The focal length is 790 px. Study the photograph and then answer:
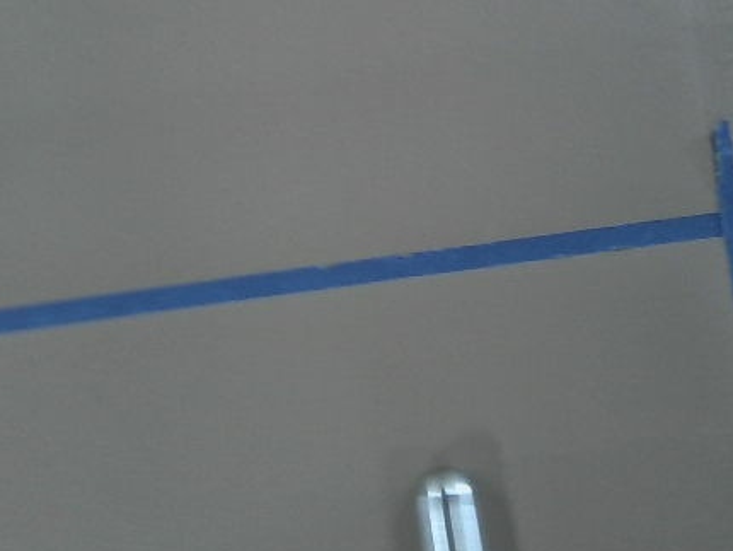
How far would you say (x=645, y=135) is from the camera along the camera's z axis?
303 mm

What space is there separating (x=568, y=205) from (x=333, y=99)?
0.101 m

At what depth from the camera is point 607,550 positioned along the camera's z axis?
30.2 centimetres

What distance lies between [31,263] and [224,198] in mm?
78

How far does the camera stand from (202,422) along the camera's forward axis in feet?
1.018

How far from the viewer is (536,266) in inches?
11.98

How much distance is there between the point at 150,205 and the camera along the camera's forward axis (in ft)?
1.025

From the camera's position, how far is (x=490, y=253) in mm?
305

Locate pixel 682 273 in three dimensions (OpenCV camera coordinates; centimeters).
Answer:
(12.2, -0.1, 30.1)

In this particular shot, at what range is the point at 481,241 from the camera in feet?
1.002

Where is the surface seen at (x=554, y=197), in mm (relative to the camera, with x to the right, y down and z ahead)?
(73, -30, 304)

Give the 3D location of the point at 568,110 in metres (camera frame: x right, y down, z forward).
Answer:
(0.079, -0.065, 0.304)

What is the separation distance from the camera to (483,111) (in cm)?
30.6

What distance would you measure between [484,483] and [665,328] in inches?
3.60

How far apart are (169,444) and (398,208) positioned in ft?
0.411

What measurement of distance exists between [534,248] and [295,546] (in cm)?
14.5

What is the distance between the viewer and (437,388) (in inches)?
12.03

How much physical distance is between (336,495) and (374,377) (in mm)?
46
